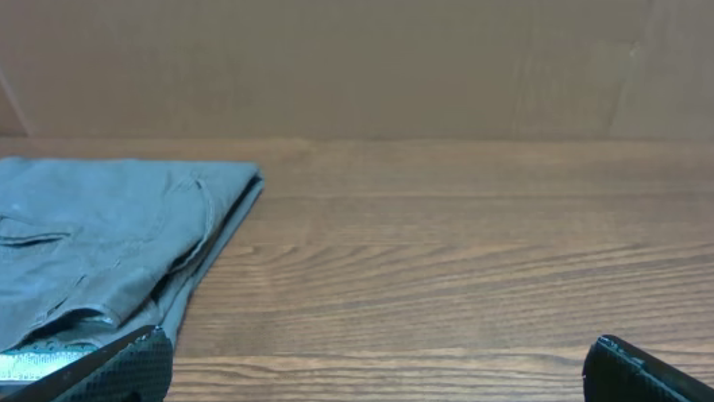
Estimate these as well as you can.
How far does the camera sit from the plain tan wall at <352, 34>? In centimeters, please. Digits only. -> 54.2
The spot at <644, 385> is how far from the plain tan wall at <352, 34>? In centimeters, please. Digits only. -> 52.9
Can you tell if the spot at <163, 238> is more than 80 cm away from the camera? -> no
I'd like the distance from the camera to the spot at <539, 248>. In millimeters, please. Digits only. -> 398
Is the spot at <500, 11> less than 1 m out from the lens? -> yes
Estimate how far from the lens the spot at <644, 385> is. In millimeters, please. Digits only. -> 72
